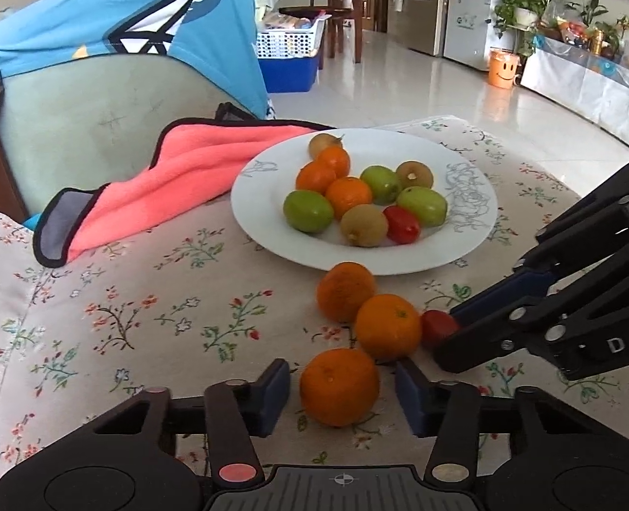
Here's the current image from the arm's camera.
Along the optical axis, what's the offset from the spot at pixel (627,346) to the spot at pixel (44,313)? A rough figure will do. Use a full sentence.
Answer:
The additional distance from the camera to the spot at pixel (44,313), beyond the spot at pixel (627,346), is 0.14 m.
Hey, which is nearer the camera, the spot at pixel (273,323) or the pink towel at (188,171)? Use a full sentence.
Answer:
In the depth comparison of the spot at pixel (273,323) and the pink towel at (188,171), the closer one is the spot at pixel (273,323).
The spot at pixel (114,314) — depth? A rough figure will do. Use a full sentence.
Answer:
Measured from the camera, the spot at pixel (114,314) is 0.20 m away.
